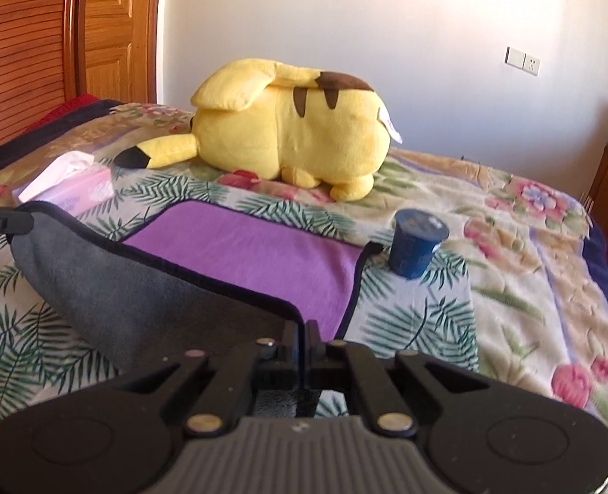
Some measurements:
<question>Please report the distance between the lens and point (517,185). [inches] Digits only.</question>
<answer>26.7</answer>
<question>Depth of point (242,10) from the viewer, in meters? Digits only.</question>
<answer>1.290</answer>
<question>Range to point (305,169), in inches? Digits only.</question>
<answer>21.9</answer>
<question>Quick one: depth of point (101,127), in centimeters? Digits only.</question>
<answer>67.5</answer>
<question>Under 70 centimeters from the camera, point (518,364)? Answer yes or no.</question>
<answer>Yes</answer>
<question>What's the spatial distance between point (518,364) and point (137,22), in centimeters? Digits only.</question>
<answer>201.1</answer>
